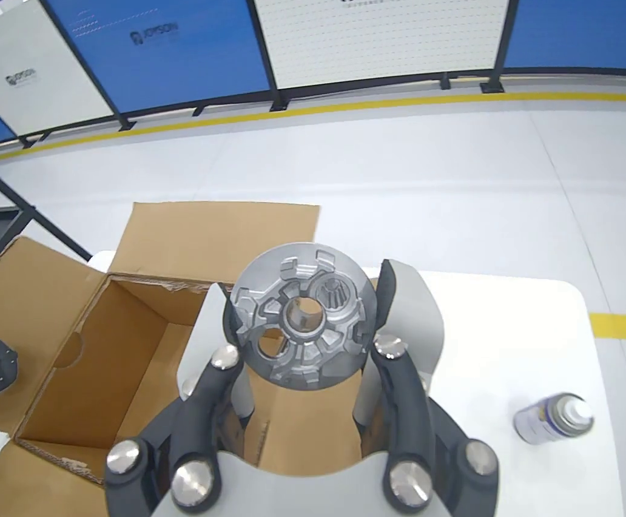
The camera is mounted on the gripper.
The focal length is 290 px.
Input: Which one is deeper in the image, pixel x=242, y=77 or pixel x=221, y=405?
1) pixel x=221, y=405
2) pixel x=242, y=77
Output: 2)
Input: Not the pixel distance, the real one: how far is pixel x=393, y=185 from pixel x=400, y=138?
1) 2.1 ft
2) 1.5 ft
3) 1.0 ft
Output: 2)
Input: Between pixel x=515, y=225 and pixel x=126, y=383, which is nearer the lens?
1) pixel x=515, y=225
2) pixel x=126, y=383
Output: 2)
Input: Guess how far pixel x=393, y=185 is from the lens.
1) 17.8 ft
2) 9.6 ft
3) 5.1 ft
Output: 3)
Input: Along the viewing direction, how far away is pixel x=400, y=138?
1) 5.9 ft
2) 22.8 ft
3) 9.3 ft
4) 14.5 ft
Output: 1)
